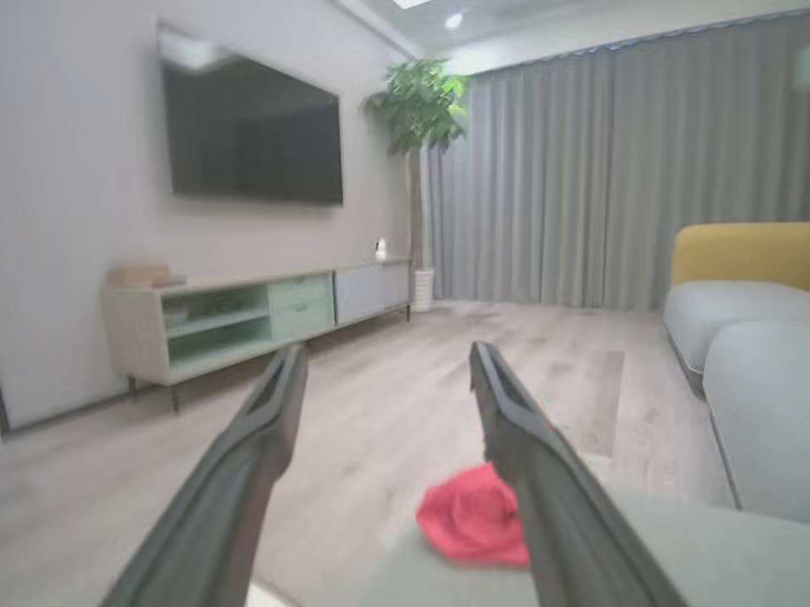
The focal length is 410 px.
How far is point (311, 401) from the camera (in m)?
1.727
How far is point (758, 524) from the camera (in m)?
0.395
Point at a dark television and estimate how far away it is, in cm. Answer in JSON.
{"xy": [251, 135], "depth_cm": 209.7}
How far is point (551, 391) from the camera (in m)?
1.711
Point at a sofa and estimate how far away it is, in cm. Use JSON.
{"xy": [798, 252], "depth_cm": 209.4}
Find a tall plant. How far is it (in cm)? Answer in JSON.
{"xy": [424, 102], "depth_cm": 296.7}
